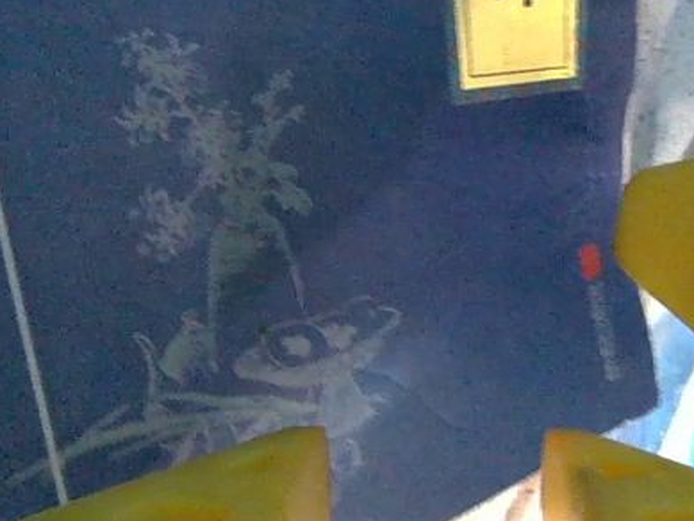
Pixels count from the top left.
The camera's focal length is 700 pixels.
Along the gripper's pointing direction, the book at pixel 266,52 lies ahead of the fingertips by 4 centimeters.
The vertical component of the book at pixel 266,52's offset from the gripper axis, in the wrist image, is 5 centimeters up.
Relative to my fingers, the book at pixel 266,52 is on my left.
